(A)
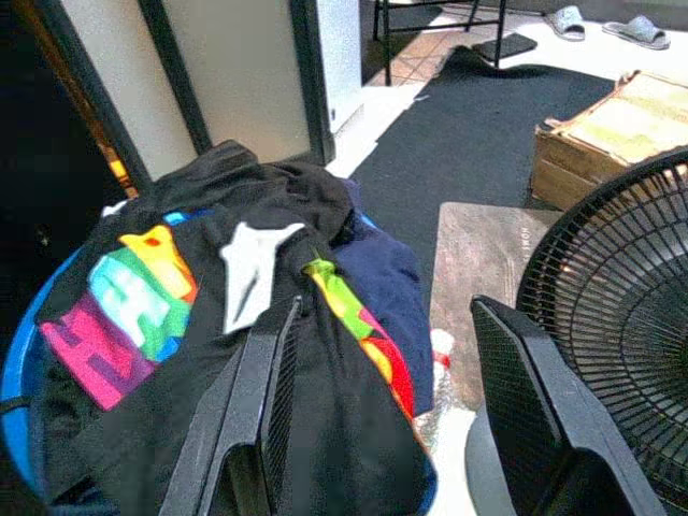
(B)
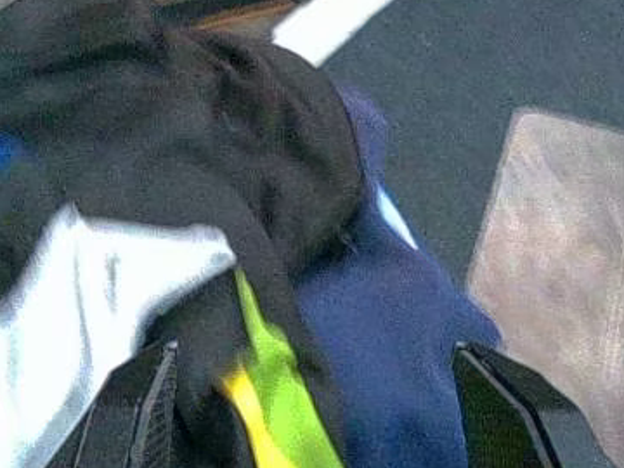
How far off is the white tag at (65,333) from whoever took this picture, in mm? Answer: 141 millimeters
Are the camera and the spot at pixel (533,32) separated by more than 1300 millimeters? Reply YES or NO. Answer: NO
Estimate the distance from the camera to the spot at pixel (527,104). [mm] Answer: 974 millimeters
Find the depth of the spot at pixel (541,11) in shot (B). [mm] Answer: 1070 millimeters
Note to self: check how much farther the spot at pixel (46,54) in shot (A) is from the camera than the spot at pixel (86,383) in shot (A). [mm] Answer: 121 millimeters
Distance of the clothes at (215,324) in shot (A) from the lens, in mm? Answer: 258 millimeters
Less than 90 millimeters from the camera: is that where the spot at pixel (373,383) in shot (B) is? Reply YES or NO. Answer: NO
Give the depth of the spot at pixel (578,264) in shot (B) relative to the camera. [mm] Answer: 843 millimeters
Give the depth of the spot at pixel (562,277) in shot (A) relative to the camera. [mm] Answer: 385 millimeters
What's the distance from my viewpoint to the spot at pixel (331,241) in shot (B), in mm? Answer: 226 millimeters
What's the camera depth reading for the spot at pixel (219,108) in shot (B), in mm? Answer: 242 millimeters
